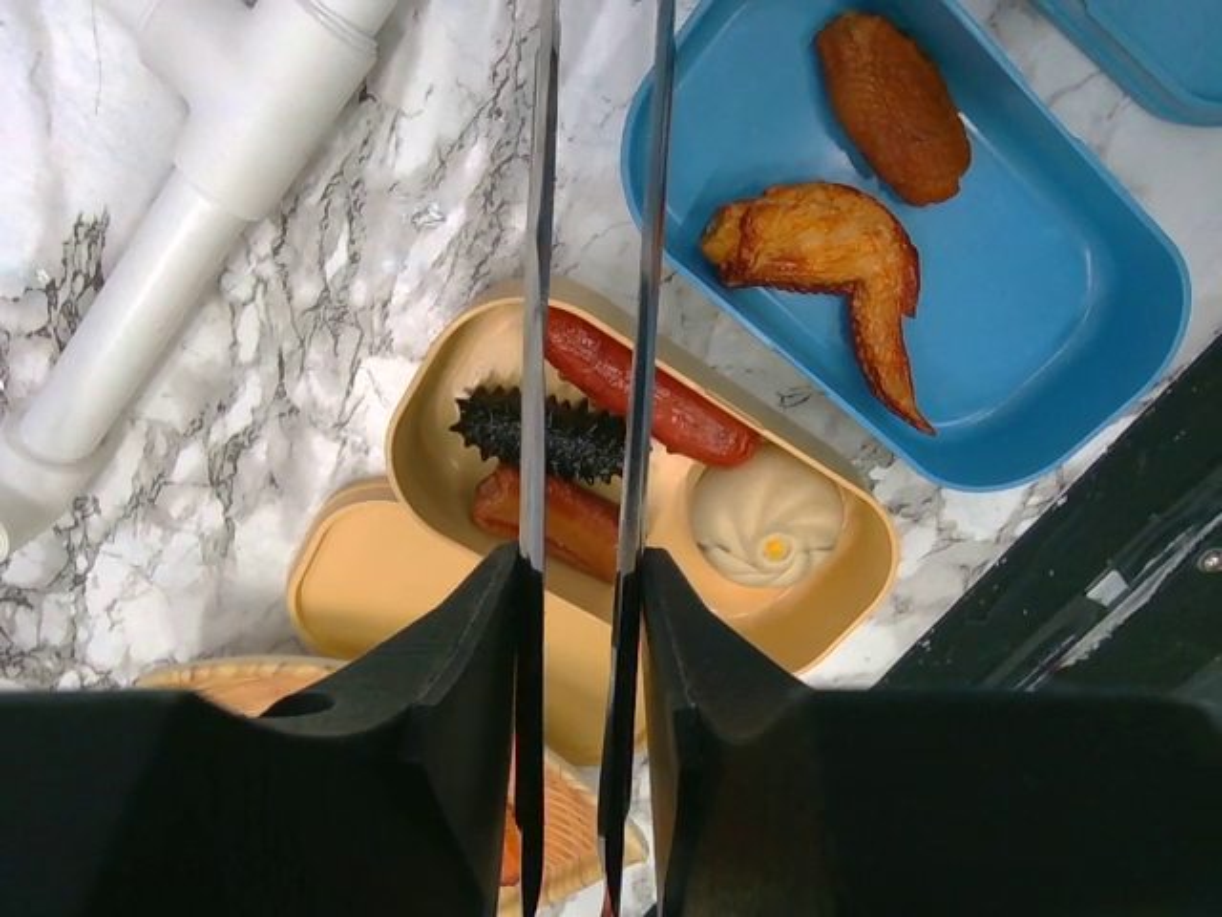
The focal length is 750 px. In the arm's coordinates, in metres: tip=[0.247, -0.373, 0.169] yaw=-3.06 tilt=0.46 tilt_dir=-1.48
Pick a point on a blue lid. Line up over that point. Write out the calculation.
Blue lid: pixel (1159, 48)
Spot straight below the gripper: (599, 381)
Gap right in the image ≈ 0.177 m
Gap up in the image ≈ 0.104 m
Image right, in the arm's axes = (cos(yaw), sin(yaw)) = (cos(-3.06), sin(-3.06)) = (-0.997, -0.082)
Image up, in the arm's axes = (-sin(yaw), cos(yaw)) = (0.082, -0.997)
Move = gap right · image right + gap up · image up = 0.177 · (-0.997, -0.082) + 0.104 · (0.082, -0.997) = (-0.168, -0.118) m
New position = tip + move = (0.247, -0.373) + (-0.168, -0.118) = (0.079, -0.491) m
Length of the move = √((-0.168)² + (-0.118)²) = 0.205 m
Lined up before the move (within 0.02 m)? 0.205 ≥ 0.02, so no
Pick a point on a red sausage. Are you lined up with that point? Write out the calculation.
Red sausage: pixel (694, 428)
Spot straight below the gripper: (599, 381)
Gap right in the image ≈ 0.034 m
Gap up in the image ≈ -0.017 m
Image right, in the arm's axes = (cos(yaw), sin(yaw)) = (cos(-3.06), sin(-3.06)) = (-0.997, -0.082)
Image up, in the arm's axes = (-sin(yaw), cos(yaw)) = (0.082, -0.997)
Move = gap right · image right + gap up · image up = 0.034 · (-0.997, -0.082) + (-0.017) · (0.082, -0.997) = (-0.035, 0.014) m
New position = tip + move = (0.247, -0.373) + (-0.035, 0.014) = (0.212, -0.359) m
Length of the move = √((-0.035)² + 0.014²) = 0.038 m
Lined up (within 0.02 m)? 0.038 ≥ 0.02, so no
